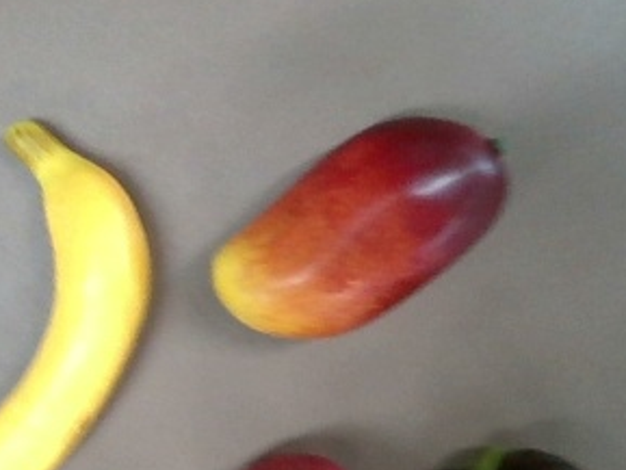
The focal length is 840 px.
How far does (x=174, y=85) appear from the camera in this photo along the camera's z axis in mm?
360

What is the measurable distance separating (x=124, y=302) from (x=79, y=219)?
0.038 metres

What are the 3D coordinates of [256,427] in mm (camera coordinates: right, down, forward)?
(-26, 87, 377)

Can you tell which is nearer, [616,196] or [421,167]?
[421,167]

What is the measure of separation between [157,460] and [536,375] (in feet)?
0.571

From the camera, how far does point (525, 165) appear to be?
0.372m

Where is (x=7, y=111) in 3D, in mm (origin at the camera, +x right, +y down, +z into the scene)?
(-134, -54, 357)

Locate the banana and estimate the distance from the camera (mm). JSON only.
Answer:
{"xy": [63, 345], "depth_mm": 334}

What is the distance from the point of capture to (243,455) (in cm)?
37.8

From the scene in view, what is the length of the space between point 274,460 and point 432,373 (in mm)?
80

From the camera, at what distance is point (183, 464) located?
376 millimetres

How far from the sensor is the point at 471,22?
1.195 ft

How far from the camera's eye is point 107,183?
34.2 cm

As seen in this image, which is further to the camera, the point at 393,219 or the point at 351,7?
the point at 351,7

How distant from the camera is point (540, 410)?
0.383 meters

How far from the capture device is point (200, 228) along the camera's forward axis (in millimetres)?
367

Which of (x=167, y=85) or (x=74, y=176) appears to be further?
(x=167, y=85)

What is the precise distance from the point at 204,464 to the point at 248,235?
116 millimetres
